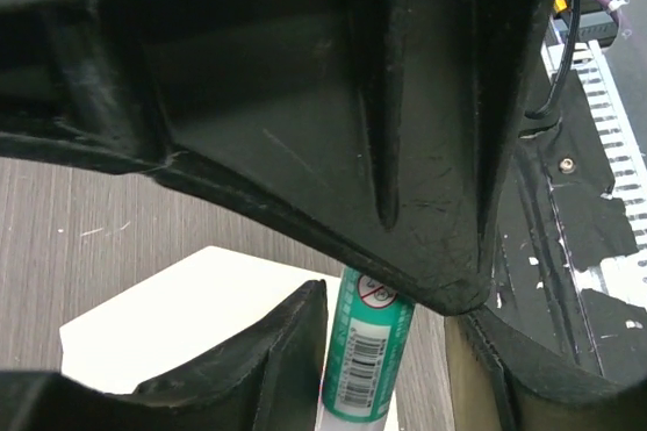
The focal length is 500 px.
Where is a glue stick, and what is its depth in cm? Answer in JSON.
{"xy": [373, 313], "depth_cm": 11.7}
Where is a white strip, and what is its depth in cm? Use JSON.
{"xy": [644, 278], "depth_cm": 31.7}
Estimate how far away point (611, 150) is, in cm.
35.0
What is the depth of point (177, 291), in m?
0.33
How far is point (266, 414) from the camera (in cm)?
7.8
